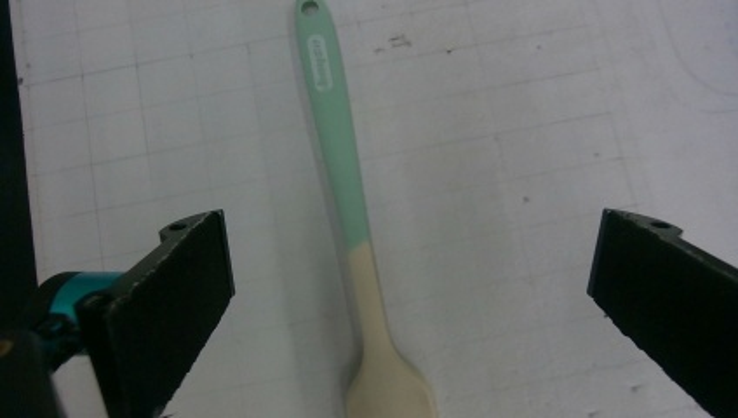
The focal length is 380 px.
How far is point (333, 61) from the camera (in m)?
0.16
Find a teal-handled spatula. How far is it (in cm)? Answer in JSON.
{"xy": [390, 394], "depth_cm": 14.4}
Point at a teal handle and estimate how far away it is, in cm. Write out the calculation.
Position in the image: (319, 47)
Opposite edges: (316, 126), (351, 119)
Apparent span = √((351 - 316)² + (126 - 119)²) = 36 px
Real span ≈ 1.5 cm
Depth = focal length · real span / apparent span = 380 · 1.5 / 36 = 15.8 cm
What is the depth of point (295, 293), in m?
0.15
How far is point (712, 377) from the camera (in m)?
0.06
